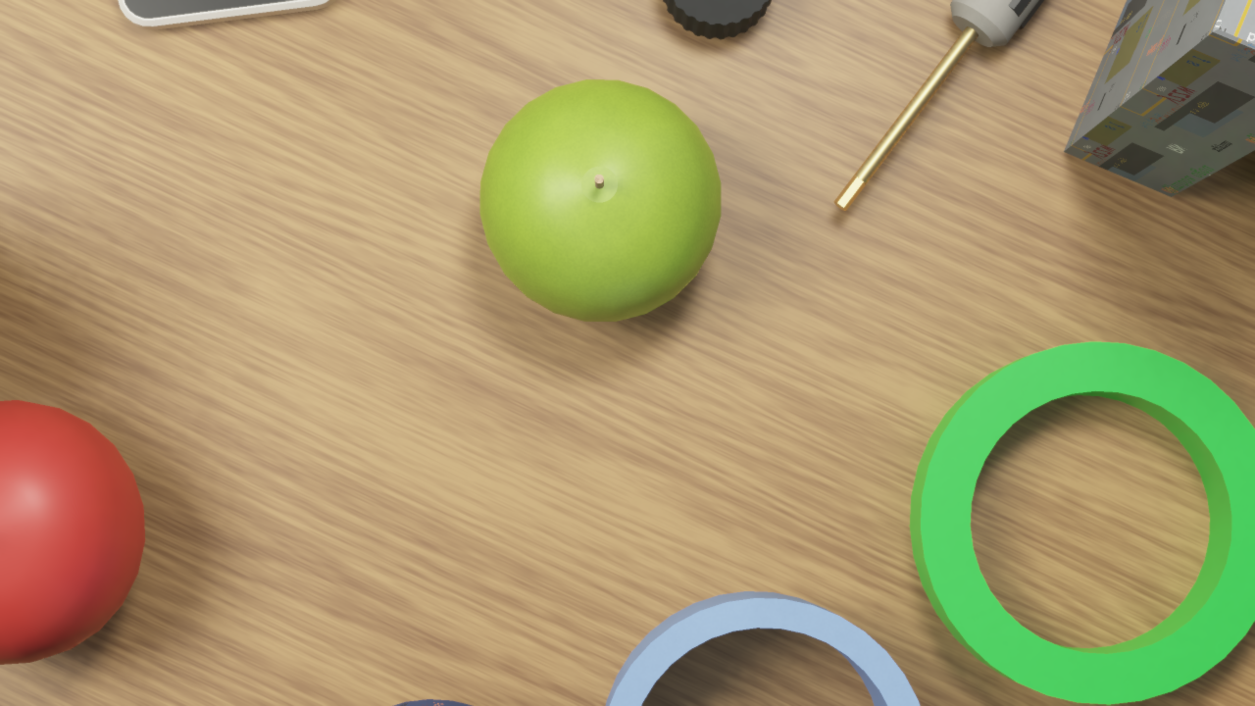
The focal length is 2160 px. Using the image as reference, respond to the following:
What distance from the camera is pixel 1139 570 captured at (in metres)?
0.65

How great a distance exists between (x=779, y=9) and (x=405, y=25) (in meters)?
0.12

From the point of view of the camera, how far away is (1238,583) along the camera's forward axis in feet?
2.05

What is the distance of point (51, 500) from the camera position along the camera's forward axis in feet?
1.93

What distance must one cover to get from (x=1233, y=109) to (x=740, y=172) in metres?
0.17

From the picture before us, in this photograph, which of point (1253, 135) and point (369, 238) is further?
point (369, 238)

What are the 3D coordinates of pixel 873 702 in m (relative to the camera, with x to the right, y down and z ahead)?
(0.073, 0.105, 0.647)

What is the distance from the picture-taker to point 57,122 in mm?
659

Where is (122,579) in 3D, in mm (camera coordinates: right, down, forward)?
(-142, 64, 606)

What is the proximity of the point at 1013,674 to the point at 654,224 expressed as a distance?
0.17 metres

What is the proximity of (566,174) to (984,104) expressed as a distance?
0.14m

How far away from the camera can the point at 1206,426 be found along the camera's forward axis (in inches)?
24.75

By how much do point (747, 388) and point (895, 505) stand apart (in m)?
0.06

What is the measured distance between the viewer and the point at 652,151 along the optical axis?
0.60 meters

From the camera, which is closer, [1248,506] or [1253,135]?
[1253,135]

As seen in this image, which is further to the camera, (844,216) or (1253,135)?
(844,216)

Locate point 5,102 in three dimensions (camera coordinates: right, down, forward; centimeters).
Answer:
(-19.0, -7.6, 65.9)

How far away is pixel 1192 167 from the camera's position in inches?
24.11

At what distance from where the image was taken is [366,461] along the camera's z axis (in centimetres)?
65.2

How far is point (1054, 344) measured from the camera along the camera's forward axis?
65.4cm

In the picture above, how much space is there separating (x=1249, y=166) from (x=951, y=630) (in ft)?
0.55
